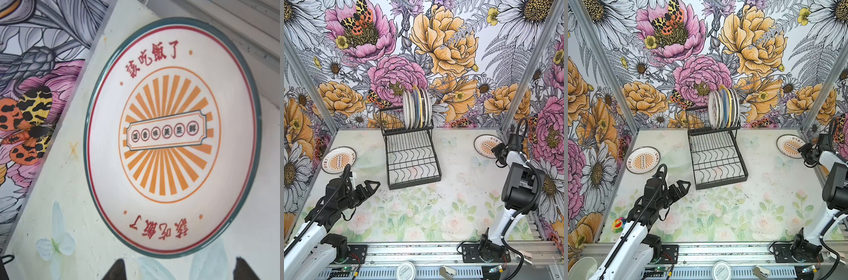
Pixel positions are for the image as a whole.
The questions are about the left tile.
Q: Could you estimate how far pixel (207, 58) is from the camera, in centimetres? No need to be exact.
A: 16 cm
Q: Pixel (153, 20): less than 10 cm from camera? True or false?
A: false
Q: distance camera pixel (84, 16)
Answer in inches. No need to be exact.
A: 12 in
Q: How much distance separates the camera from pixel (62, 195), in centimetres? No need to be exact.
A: 33 cm
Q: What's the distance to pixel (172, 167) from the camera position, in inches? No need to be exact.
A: 7 in
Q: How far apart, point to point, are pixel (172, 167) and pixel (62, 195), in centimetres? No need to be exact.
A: 21 cm
